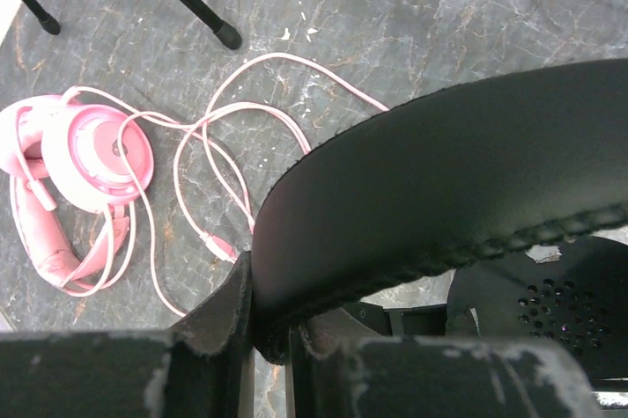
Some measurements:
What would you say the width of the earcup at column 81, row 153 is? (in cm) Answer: About 9.6 centimeters.
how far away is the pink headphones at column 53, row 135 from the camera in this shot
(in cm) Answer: Its depth is about 33.3 centimeters.
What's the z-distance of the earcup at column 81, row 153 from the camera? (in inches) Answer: It's about 13.3 inches away.
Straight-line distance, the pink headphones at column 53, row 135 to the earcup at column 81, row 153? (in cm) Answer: Somewhere around 2.8 centimeters.
